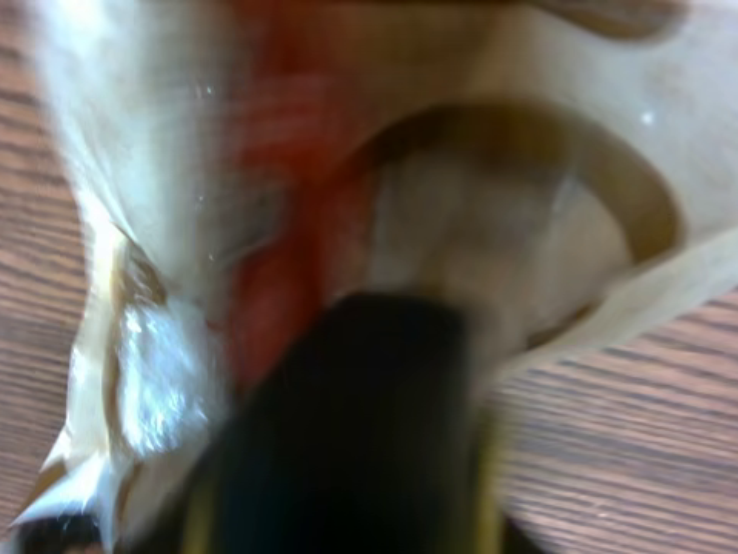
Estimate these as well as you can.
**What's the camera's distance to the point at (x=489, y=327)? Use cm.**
around 12.2 cm

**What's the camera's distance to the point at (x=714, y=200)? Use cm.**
around 11.0 cm

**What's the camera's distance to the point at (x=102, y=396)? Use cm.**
around 13.4 cm

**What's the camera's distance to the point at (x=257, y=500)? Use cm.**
around 7.0 cm

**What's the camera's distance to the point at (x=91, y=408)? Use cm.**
around 13.7 cm

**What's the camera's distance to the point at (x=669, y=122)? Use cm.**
around 10.5 cm

